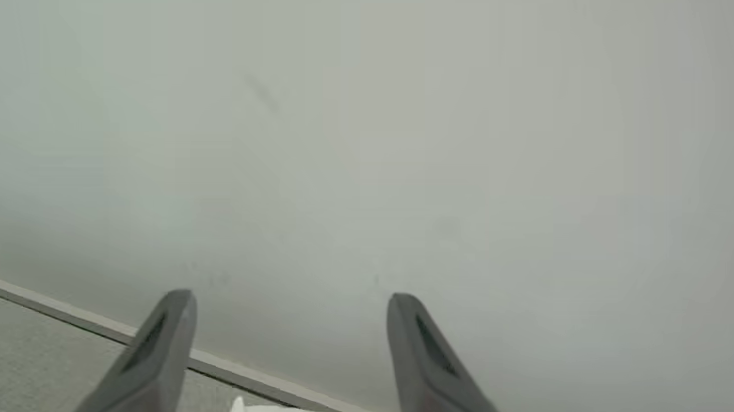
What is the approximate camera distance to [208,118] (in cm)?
38.5

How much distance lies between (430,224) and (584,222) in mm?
103

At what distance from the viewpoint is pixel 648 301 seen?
378 millimetres

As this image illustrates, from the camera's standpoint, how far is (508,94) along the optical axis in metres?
0.324

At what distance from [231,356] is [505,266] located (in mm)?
330

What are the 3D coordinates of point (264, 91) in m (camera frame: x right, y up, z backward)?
(-0.076, 0.084, -0.361)

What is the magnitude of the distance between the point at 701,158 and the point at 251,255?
340 mm

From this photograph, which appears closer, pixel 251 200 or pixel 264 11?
pixel 264 11

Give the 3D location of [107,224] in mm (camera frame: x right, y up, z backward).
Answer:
(-270, -19, -482)

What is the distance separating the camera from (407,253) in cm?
40.8

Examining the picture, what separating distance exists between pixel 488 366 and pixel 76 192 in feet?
1.422

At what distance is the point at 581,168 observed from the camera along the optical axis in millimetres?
338

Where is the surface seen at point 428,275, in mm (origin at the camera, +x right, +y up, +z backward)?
(48, -58, -414)

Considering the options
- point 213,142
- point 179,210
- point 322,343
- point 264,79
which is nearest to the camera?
point 264,79

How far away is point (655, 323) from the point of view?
386 mm

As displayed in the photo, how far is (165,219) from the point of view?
457 millimetres

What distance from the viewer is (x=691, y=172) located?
32.3 centimetres

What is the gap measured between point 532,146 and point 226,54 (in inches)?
8.61

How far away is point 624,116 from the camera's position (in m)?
0.315

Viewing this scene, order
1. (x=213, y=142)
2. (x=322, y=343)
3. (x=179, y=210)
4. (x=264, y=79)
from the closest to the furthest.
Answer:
(x=264, y=79), (x=213, y=142), (x=179, y=210), (x=322, y=343)

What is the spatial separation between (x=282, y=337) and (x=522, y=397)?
23.7 centimetres

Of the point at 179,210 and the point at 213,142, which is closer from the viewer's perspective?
the point at 213,142

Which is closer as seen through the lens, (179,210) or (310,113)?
(310,113)
